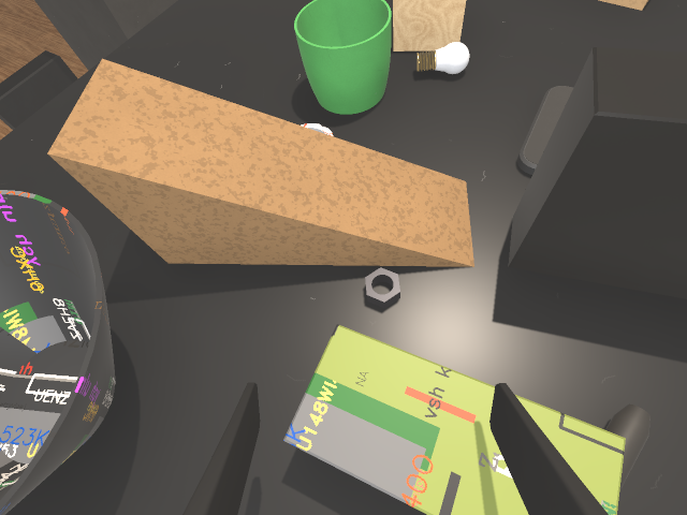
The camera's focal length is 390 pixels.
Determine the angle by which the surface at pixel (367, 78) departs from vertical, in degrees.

Around 4 deg

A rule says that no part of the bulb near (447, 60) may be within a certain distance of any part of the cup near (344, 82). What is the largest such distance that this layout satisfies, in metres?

Around 0.020 m

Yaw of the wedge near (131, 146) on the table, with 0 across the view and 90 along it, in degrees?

Around 4 deg

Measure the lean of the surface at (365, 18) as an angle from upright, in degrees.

Around 2 deg

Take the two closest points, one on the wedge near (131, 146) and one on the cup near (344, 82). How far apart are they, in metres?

Around 0.054 m

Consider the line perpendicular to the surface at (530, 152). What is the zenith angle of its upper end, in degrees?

Around 1 deg

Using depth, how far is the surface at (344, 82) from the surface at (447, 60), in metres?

Around 0.074 m

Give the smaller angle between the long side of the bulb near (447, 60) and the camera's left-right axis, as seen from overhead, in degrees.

Around 0 deg

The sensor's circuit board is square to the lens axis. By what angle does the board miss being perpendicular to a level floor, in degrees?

Around 61 deg

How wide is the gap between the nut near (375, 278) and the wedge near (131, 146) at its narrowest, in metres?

Around 0.005 m

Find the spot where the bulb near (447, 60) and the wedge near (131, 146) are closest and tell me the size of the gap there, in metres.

Around 0.087 m

